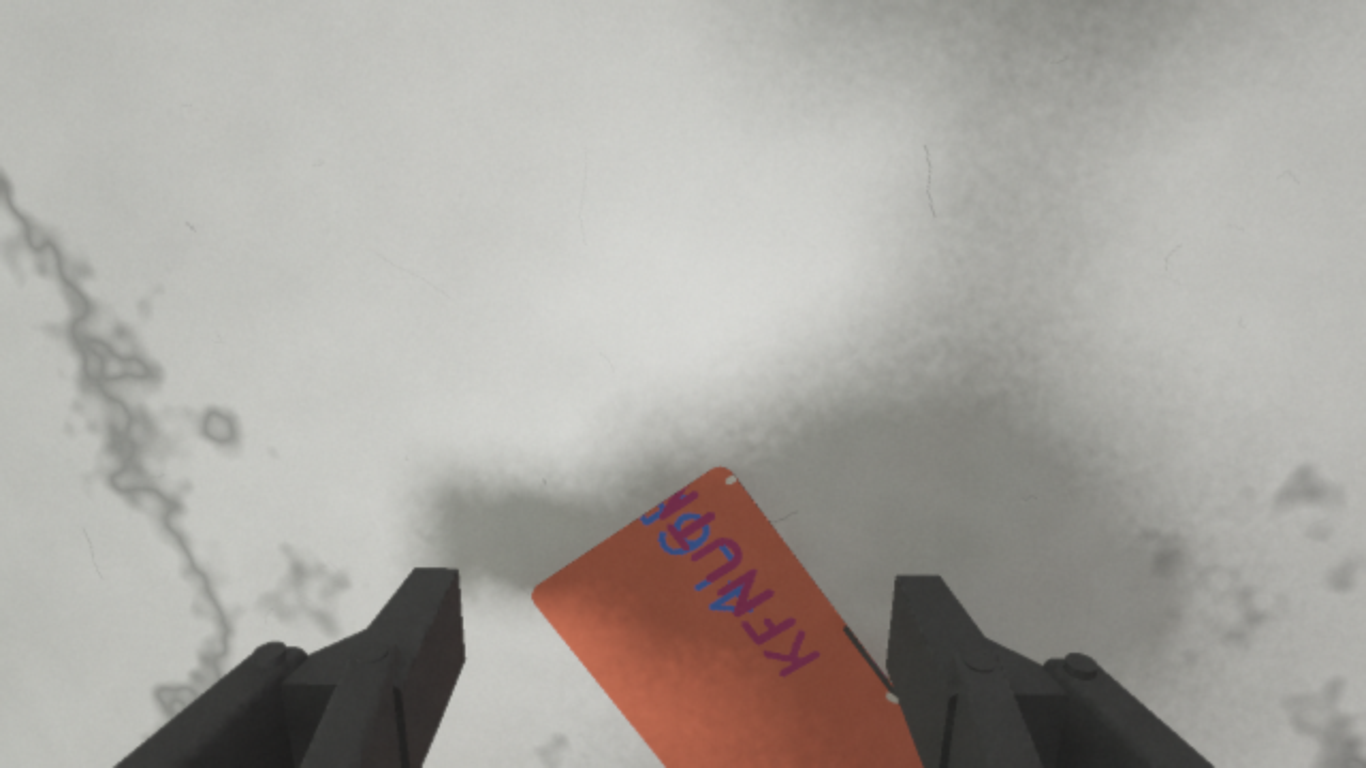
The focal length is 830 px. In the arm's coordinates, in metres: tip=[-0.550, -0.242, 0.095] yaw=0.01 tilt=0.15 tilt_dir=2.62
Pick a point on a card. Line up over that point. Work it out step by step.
Card: pixel (724, 641)
Going straight down, the gripper lands at: (691, 567)
Offset right in the image: about 0.008 m
Offset up in the image: about -0.016 m
Image right, in the arm's axes = (cos(yaw), sin(yaw)) = (cos(0.01), sin(0.01)) = (1.000, 0.010)
Image up, in the arm's axes = (-sin(yaw), cos(yaw)) = (-0.010, 1.000)
Move = offset right * image right + offset up * image up = 0.008 * (1.000, 0.010) + (-0.016) * (-0.010, 1.000) = (0.008, -0.016) m
New position = tip + move = (-0.550, -0.242) + (0.008, -0.016) = (-0.542, -0.258) m
Length of the move = sqrt(0.008^2 + (-0.016)^2) = 0.018 m
Lined up before the move (within 0.02 m)? 0.018 < 0.02, so yes
